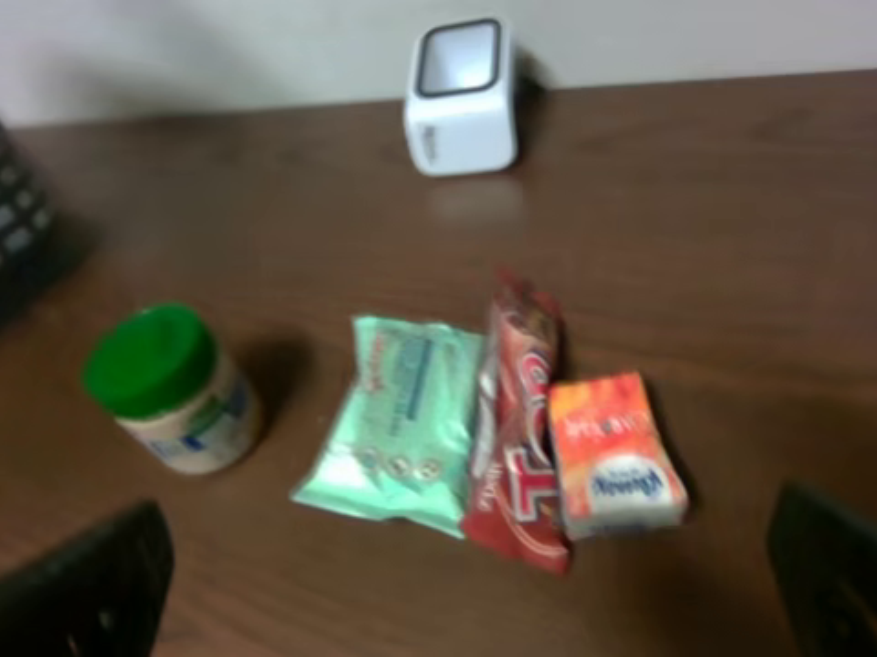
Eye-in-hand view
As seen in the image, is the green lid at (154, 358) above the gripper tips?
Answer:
yes
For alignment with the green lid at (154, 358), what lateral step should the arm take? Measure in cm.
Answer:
left 15.7
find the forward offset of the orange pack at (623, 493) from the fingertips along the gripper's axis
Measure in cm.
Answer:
12.8
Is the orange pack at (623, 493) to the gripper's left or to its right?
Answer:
right
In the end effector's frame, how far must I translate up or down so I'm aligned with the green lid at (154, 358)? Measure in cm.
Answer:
down 7.0
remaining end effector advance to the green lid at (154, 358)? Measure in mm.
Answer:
195
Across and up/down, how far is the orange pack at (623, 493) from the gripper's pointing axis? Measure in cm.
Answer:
right 6.9, down 9.8
